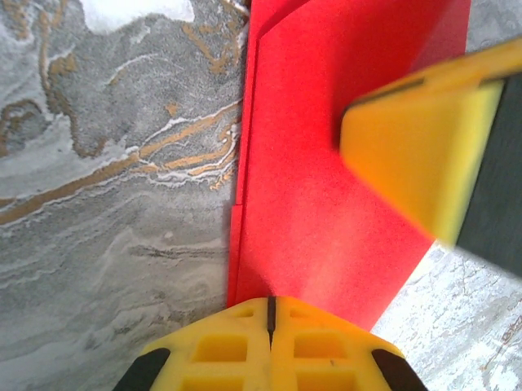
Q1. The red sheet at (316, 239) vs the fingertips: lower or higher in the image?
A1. higher

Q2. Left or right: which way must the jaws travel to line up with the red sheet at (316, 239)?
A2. right

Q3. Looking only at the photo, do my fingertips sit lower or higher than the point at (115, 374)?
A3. higher

